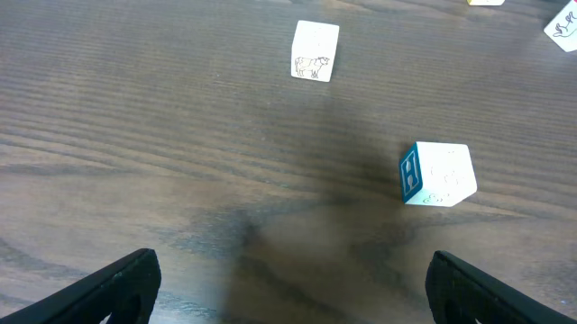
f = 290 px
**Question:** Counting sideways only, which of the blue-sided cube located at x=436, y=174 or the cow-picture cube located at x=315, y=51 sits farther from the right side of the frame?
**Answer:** the cow-picture cube

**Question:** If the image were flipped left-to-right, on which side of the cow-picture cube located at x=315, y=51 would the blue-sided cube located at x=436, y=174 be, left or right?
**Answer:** left

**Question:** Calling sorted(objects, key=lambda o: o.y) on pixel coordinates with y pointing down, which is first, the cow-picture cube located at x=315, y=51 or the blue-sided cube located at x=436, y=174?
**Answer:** the cow-picture cube

